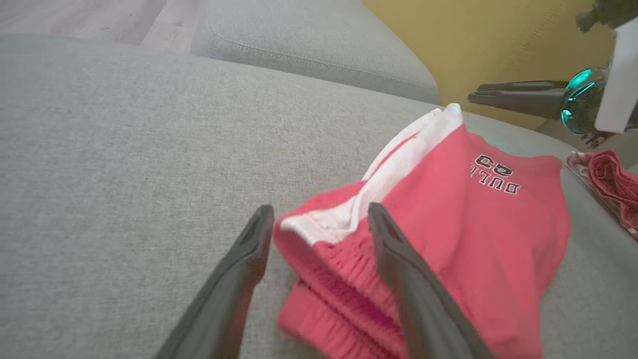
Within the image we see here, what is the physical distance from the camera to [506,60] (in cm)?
50.8

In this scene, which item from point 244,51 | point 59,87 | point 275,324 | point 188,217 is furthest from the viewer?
point 244,51

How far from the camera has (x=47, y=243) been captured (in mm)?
109

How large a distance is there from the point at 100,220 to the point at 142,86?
0.14 metres

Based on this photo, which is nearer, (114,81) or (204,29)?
(114,81)

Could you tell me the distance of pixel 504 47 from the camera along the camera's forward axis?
50.4cm

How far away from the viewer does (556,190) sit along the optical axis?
0.22 meters

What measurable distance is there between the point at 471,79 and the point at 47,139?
72.6cm

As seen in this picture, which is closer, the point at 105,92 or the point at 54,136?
the point at 54,136

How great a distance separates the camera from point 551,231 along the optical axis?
182mm

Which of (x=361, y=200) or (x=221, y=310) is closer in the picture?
(x=221, y=310)

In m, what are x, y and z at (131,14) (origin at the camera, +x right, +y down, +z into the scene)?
(-0.858, -0.808, 1.059)

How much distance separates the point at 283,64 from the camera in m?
0.44

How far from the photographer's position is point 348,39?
51.5cm

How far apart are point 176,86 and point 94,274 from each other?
0.17 m

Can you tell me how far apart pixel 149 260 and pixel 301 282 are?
7.6cm

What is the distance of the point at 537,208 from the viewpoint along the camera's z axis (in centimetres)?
20.0

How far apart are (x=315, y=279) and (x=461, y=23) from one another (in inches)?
29.80

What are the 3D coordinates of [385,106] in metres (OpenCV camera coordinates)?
(0.084, -0.107, 0.309)

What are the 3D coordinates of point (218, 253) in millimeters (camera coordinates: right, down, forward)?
(-53, 33, 129)

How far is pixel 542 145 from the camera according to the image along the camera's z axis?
0.41m

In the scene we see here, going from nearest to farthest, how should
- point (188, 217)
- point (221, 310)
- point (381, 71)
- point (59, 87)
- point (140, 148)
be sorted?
point (221, 310) < point (188, 217) < point (140, 148) < point (59, 87) < point (381, 71)
